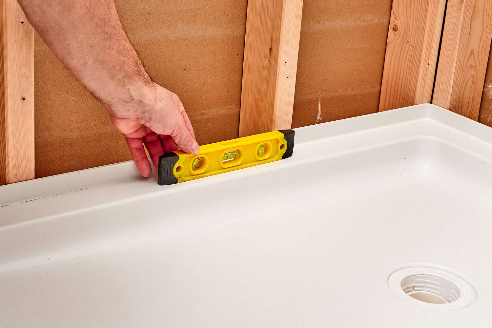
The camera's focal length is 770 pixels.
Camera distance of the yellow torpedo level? About 1.179 m.
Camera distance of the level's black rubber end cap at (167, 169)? About 1.105 m.
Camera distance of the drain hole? About 1.073 m.
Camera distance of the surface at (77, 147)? About 1.130 m.
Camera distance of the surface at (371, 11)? About 1.372 m.
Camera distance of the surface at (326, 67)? About 1.352 m.
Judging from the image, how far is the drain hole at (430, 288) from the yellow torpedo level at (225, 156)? 0.358 m or so.
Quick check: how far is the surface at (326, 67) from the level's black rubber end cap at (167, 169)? Roughly 0.396 m in a straight line.
